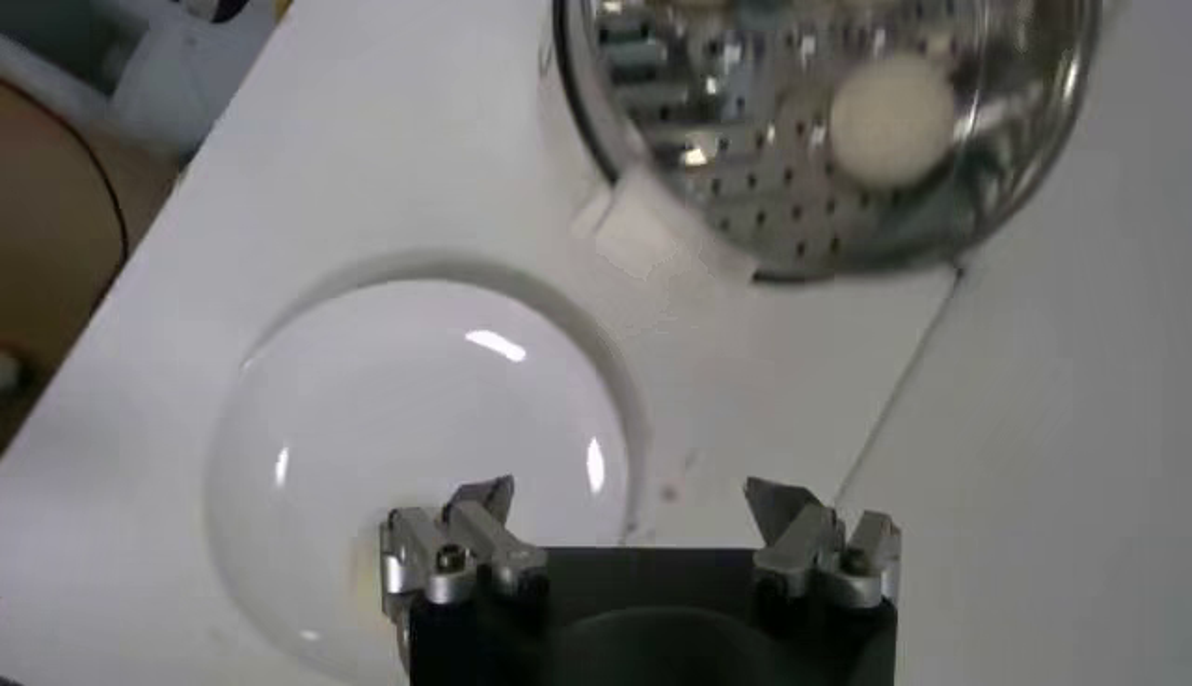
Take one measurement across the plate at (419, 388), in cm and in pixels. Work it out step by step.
Actual size ≈ 30.4 cm
Edge pixels: (223, 581), (580, 350)
Size in the image = √((580 - 223)² + (581 - 350)²) = 425 px
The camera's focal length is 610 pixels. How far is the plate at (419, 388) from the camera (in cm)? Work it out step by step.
Depth = focal length × actual size / size in the image = 610 × 30.4 / 425 = 43.6 cm
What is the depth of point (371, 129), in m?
0.455
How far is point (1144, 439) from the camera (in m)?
0.372
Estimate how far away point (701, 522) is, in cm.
54.0
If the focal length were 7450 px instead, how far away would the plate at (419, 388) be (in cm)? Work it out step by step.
Depth = focal length × actual size / size in the image = 7450 × 30.4 / 425 = 532.9 cm
